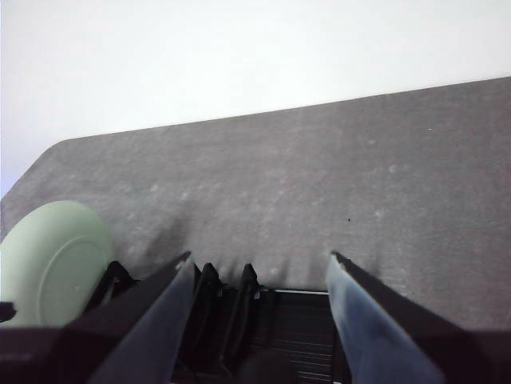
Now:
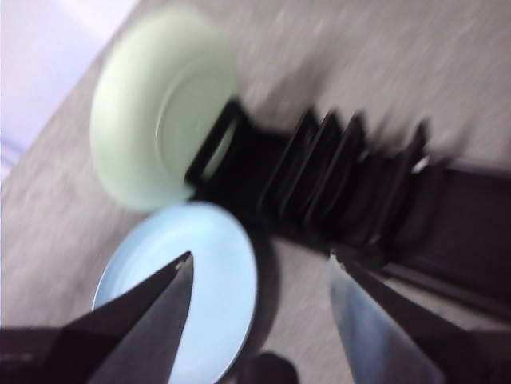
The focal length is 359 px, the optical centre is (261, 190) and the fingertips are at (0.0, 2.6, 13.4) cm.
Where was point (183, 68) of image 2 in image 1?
[65, 244]
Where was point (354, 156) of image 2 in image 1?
[213, 293]
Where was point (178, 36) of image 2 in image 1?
[60, 220]
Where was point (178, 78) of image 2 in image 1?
[61, 252]
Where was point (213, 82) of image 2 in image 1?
[91, 250]
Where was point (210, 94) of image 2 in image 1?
[88, 260]
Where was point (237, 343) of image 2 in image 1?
out of view
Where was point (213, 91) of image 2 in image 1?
[91, 257]
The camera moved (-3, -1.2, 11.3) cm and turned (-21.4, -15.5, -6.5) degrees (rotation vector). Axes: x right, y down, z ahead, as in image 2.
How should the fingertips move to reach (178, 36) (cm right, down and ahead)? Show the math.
Match in image 1: (60, 220)
Lens distortion: small, but the shift is too small to rely on once the turn is undone
Estimated depth ≈ 28.4 cm
Right of the camera = (x − centre x) × depth ÷ focal length = (178 − 261) × 28.4 ÷ 359 = -6.6 cm
Down from the camera = (y − centre y) × depth ÷ focal length = (36 − 190) × 28.4 ÷ 359 = -12.2 cm
From the fingertips = (right, down, depth) − fingertips = (-6.6, -12.2, 28.4) − (0.0, 2.6, 13.4) = (-6.6, -14.8, 15.0) cm
Would closing now pinch that exact spot? no
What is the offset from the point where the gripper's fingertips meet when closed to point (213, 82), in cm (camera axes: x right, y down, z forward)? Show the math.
Match in image 1: (91, 250)
Lens distortion: small, but the shift is too small to rely on once the turn is undone
Estimated depth ≈ 33.8 cm
Right of the camera = (x − centre x) × depth ÷ focal length = (213 − 261) × 33.8 ÷ 359 = -4.5 cm
Down from the camera = (y − centre y) × depth ÷ focal length = (82 − 190) × 33.8 ÷ 359 = -10.2 cm
From the fingertips = (right, down, depth) − fingertips = (-4.5, -10.2, 33.8) − (0.0, 2.6, 13.4) = (-4.5, -12.8, 20.4) cm
Would closing now pinch that exact spot? no
